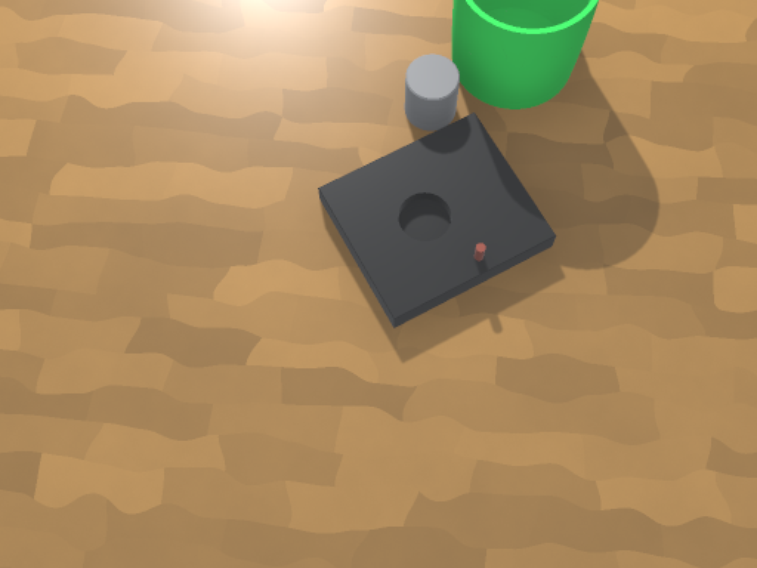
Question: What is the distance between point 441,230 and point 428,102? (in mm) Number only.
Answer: 83

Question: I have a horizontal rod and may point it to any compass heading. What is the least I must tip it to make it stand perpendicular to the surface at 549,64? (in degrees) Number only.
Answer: 2

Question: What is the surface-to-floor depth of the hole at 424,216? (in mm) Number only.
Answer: 9

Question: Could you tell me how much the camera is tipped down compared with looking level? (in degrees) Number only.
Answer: 69

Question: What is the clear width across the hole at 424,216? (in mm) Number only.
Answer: 34

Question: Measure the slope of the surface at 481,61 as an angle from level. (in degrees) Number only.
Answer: 88

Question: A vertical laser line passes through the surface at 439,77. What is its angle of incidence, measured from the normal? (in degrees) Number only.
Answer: 0

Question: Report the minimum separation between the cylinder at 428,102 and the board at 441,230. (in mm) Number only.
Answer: 7

